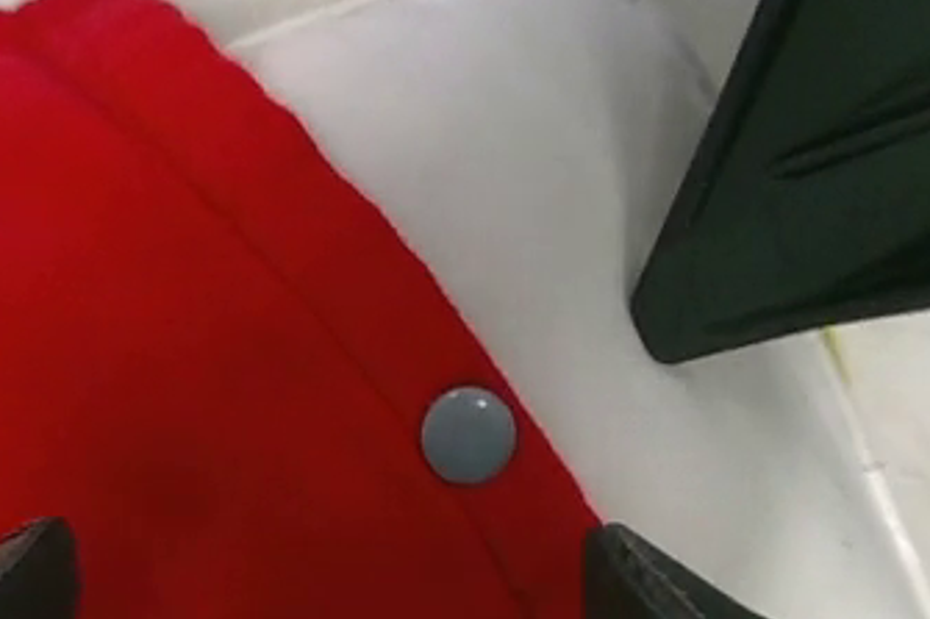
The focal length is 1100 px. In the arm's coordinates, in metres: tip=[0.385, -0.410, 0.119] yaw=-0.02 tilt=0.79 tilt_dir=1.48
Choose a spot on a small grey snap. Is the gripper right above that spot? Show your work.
Small grey snap: pixel (465, 437)
Going straight down, the gripper lands at: (328, 511)
Gap right in the image ≈ 0.022 m
Gap up in the image ≈ 0.012 m
Image right, in the arm's axes = (cos(yaw), sin(yaw)) = (cos(-0.02), sin(-0.02)) = (1.000, -0.020)
Image up, in the arm's axes = (-sin(yaw), cos(yaw)) = (0.020, 1.000)
Move = gap right × image right + gap up × image up = 0.022 × (1.000, -0.020) + 0.012 × (0.020, 1.000) = (0.022, 0.012) m
New position = tip + move = (0.385, -0.410) + (0.022, 0.012) = (0.407, -0.398) m
Length of the move = √(0.022² + 0.012²) = 0.025 m
Lined up (within 0.02 m)? 0.025 ≥ 0.02, so no
